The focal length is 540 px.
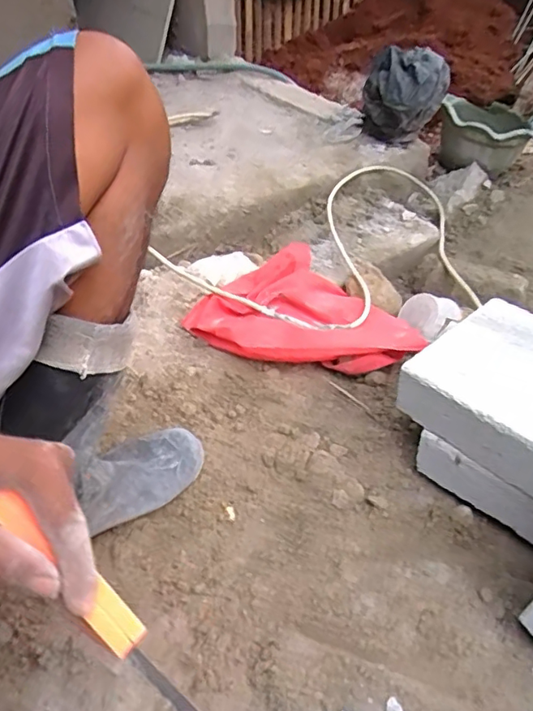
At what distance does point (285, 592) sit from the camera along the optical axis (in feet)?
1.848

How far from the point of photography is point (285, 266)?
919mm

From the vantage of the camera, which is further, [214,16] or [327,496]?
[214,16]

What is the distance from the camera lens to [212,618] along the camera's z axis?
541 millimetres

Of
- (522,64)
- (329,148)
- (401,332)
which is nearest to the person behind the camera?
(401,332)

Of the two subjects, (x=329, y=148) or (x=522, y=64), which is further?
(x=522, y=64)

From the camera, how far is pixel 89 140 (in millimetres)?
432

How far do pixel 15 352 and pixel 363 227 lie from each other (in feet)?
2.840

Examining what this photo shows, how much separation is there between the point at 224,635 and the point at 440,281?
0.740m

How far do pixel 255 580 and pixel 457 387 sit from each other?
0.304m

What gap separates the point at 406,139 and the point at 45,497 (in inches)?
46.83

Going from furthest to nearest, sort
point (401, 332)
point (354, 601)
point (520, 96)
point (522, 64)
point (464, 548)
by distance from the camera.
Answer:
point (522, 64) → point (520, 96) → point (401, 332) → point (464, 548) → point (354, 601)

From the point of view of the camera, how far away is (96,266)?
46.3 cm

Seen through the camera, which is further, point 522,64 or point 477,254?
point 522,64

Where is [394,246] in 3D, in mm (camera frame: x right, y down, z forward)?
(261, -222, 1103)

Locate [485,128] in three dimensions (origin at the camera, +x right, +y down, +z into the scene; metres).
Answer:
(0.500, -0.517, 1.240)

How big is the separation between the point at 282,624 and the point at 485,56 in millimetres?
1807

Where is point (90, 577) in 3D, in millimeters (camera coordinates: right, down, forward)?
(-99, 124, 303)

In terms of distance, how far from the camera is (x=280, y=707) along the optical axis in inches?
18.89

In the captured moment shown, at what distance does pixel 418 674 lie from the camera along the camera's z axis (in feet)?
1.681

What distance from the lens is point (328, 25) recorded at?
2.198 m

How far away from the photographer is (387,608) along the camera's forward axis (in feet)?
1.817

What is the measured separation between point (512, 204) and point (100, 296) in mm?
1116
